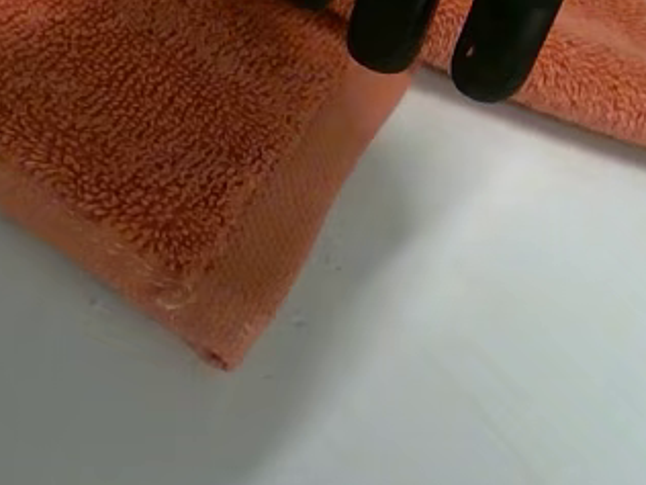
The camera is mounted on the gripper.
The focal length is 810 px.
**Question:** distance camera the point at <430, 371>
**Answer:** The depth is 0.161 meters.

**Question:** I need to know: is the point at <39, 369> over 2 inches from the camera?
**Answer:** yes

